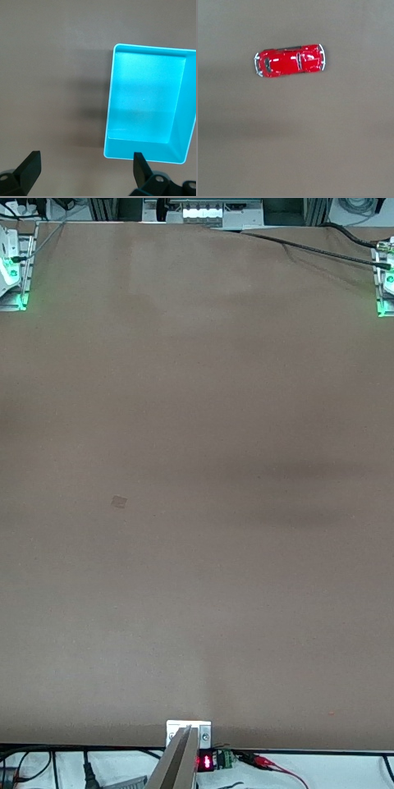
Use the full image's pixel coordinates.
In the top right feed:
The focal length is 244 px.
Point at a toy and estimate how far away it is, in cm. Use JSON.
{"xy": [289, 61], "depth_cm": 39.5}
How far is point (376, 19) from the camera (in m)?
0.40
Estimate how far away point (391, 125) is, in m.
0.47
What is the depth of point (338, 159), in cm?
48.8
